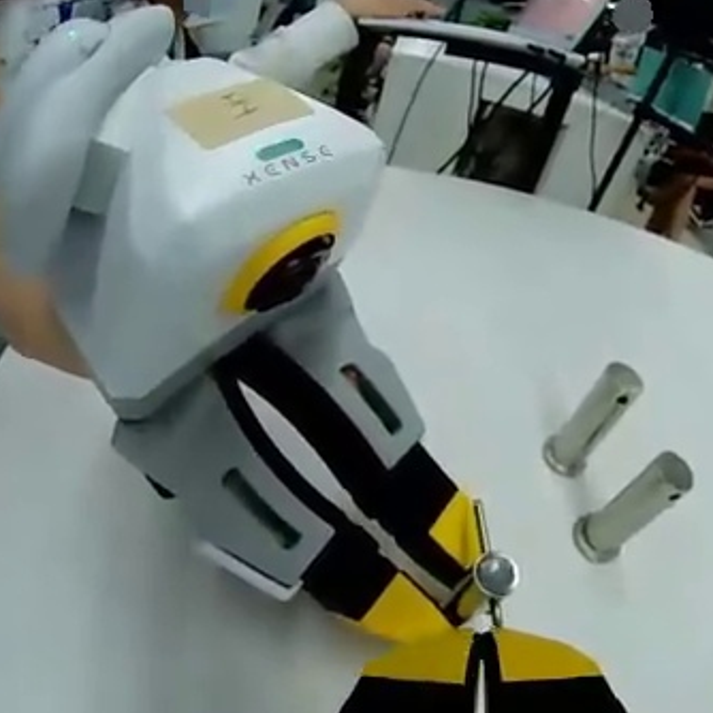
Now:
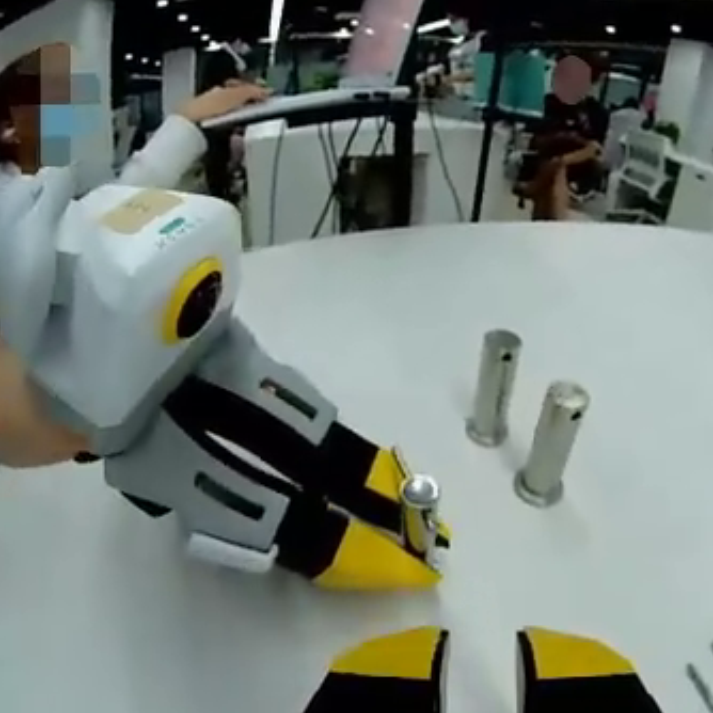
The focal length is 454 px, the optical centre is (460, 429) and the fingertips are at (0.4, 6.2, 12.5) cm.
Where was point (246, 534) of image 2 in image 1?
[269, 561]
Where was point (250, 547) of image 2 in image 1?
[270, 577]
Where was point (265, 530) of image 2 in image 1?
[294, 562]
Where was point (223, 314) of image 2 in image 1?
[323, 274]
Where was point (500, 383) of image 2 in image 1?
[603, 419]
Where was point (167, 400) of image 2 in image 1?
[217, 363]
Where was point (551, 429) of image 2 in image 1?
[642, 496]
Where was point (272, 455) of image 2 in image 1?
[332, 458]
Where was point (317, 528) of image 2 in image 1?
[356, 573]
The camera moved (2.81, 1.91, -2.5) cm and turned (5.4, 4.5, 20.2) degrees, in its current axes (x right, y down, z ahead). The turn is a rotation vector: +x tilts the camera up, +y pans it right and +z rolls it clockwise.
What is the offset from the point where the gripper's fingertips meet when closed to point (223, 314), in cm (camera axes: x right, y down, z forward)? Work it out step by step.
In image 1: (323, 274)
Lens distortion: too large to triangulate
Depth ≈ 14.0 cm
Right of the camera ≈ -8.3 cm
Down from the camera ≈ -4.0 cm
From the fingertips = (right, down, depth) - fingertips = (-8.3, -4.0, 14.0) - (0.4, 6.2, 12.5) = (-8.7, -10.2, 1.5) cm
Would closing now pinch that exact spot? no
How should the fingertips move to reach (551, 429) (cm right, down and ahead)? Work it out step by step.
In image 1: (642, 496)
Lens distortion: too large to triangulate
Depth ≈ 20.3 cm
Right of the camera = (x - centre x) * depth / focal length = (551 - 460) * 20.3 / 454 = 4.1 cm
Down from the camera = (y - centre y) * depth / focal length = (429 - 429) * 20.3 / 454 = 0.0 cm
From the fingertips = (right, down, depth) - fingertips = (4.1, 0.0, 20.3) - (0.4, 6.2, 12.5) = (3.7, -6.2, 7.8) cm
Would closing now pinch that exact spot? no
